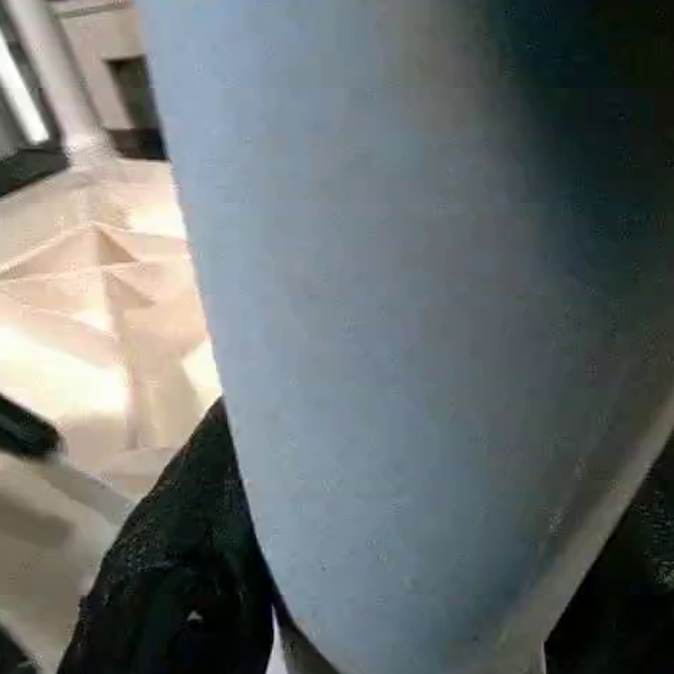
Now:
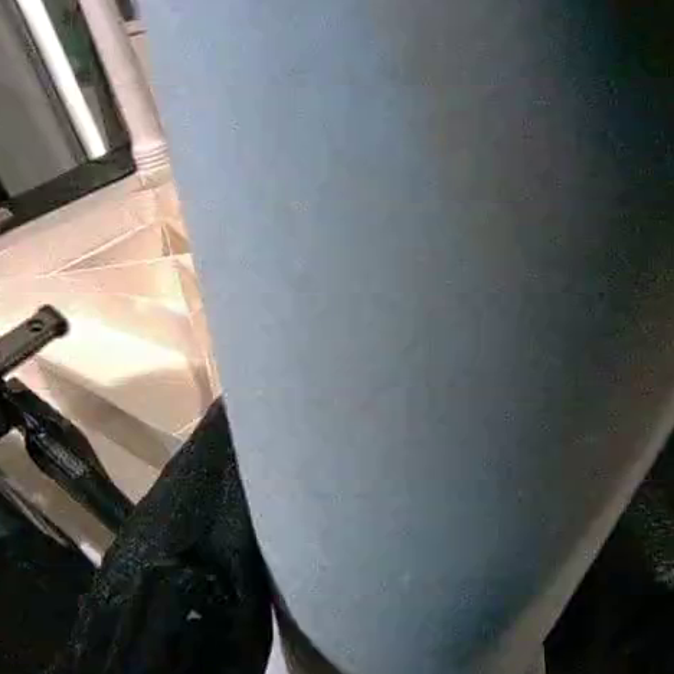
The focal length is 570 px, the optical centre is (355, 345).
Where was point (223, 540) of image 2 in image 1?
on the gripper
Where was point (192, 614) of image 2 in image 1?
on the gripper
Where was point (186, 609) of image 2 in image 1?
on the gripper
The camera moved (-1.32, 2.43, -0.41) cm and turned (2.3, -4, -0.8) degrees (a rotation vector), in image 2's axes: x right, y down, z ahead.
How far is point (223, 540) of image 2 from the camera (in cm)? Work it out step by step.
In image 1: it moves with the camera, so can't triangulate
Depth ≈ 7.3 cm
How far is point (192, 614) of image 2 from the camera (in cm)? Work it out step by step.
In image 1: it moves with the camera, so can't triangulate
Depth ≈ 6.5 cm
